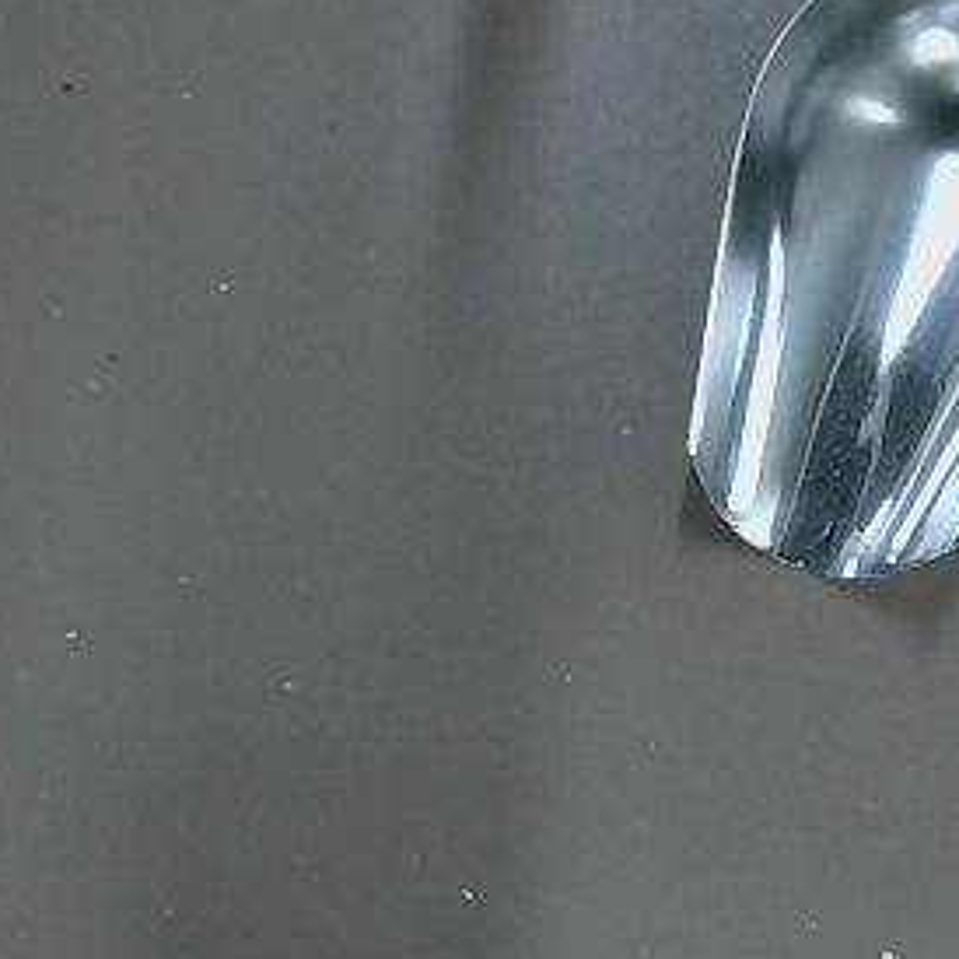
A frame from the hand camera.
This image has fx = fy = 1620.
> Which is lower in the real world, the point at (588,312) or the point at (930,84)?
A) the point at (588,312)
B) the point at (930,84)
A
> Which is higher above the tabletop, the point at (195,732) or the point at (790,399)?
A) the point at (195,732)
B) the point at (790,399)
B
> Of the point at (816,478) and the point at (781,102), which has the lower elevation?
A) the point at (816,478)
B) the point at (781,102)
A
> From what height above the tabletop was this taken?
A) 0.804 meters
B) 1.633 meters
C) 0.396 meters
C
